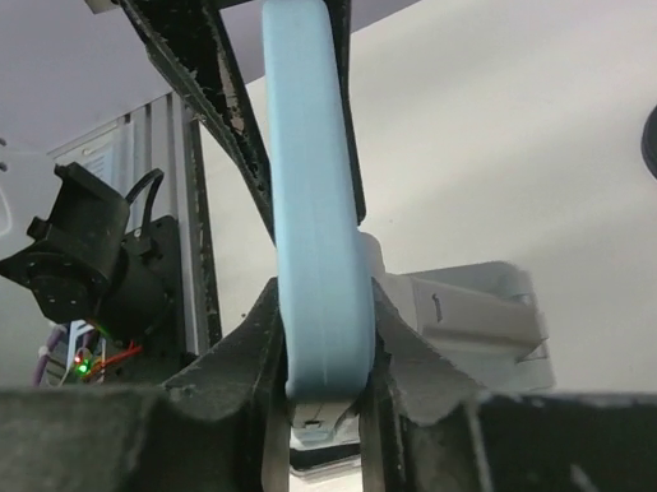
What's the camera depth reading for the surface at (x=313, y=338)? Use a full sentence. From the viewpoint of this photo, the surface at (x=313, y=338) is 86 mm away.
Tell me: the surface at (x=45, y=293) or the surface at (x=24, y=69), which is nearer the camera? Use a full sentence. Of the surface at (x=45, y=293) and the surface at (x=24, y=69), the shallower in depth is the surface at (x=45, y=293).
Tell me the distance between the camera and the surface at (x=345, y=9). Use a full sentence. Relative to the camera, the surface at (x=345, y=9) sits at a depth of 128 mm.
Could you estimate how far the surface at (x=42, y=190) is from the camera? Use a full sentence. The camera is separated from the surface at (x=42, y=190) by 349 mm.
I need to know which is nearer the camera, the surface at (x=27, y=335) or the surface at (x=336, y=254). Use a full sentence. In this photo, of the surface at (x=27, y=335) and the surface at (x=336, y=254), the one closer to the camera is the surface at (x=336, y=254).
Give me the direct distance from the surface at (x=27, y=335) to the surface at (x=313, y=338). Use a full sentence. A straight line from the surface at (x=27, y=335) to the surface at (x=313, y=338) would be 517 mm long.
